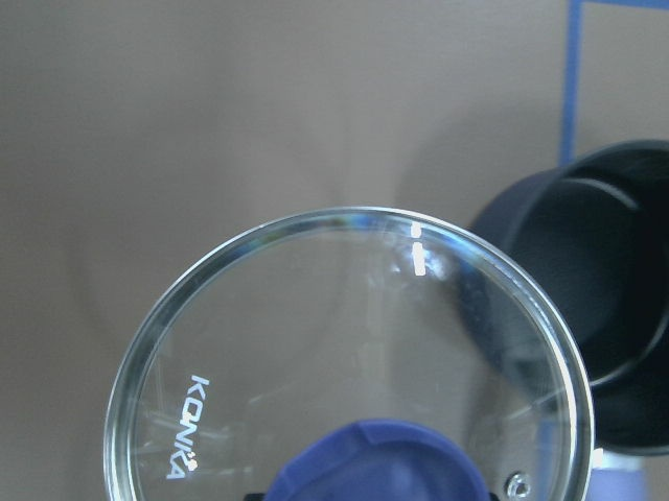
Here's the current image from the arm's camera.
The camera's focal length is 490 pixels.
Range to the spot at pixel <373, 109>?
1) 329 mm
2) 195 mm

1

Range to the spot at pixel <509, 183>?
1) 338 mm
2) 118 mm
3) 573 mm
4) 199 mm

1

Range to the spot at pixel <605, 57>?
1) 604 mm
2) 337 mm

2

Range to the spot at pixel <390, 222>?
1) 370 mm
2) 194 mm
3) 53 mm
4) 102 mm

2

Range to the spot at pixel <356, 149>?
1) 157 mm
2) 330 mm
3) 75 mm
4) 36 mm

2

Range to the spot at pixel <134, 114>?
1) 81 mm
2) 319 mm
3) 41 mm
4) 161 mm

2

